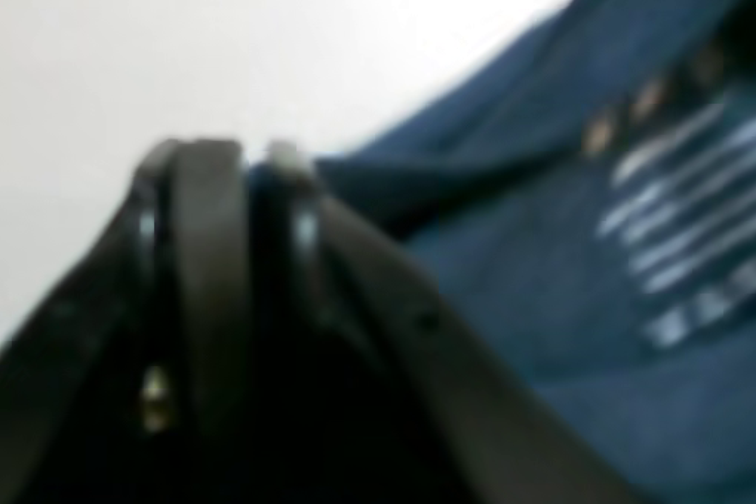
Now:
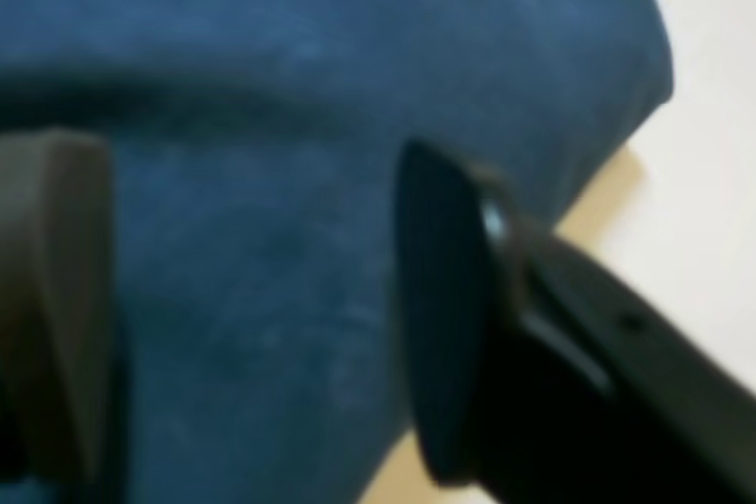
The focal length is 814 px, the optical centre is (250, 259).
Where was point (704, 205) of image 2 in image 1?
out of view
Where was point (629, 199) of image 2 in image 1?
out of view
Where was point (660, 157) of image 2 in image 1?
out of view
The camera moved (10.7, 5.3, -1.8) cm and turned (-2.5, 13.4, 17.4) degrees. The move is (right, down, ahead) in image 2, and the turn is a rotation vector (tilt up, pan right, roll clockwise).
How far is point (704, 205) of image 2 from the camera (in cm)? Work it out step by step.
In image 1: out of view, so can't triangulate
Depth ≈ 20.3 cm
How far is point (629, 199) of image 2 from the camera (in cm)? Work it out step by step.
In image 1: out of view, so can't triangulate
Depth ≈ 20.2 cm
